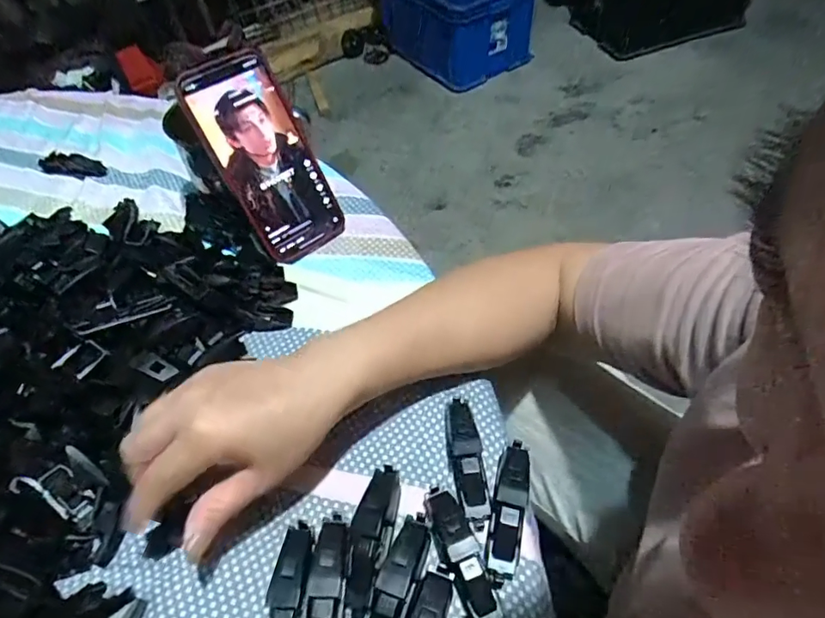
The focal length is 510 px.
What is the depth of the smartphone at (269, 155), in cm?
42.0
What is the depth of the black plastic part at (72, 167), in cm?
53.6
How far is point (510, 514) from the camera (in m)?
0.289
